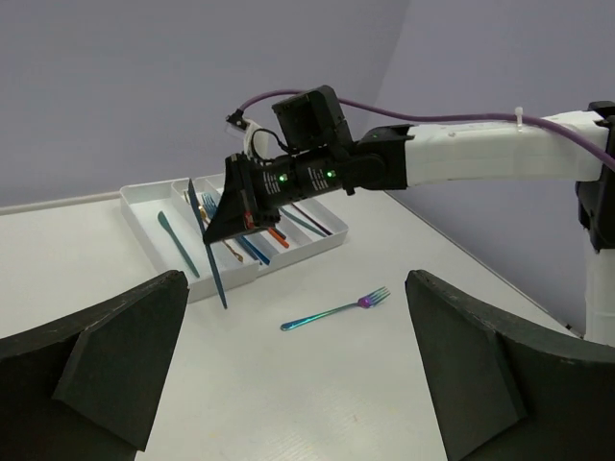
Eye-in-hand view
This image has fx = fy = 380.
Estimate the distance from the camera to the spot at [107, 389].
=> ~3.8 inches.
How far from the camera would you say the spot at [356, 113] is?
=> ~39.8 inches.
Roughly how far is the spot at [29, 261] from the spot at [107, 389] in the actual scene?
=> ~22.1 inches.
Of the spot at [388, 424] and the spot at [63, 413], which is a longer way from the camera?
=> The spot at [388, 424].
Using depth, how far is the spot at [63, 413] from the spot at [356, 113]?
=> ~40.0 inches.
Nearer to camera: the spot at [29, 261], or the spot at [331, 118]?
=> The spot at [331, 118].
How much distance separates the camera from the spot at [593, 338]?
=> ~16.9 inches.
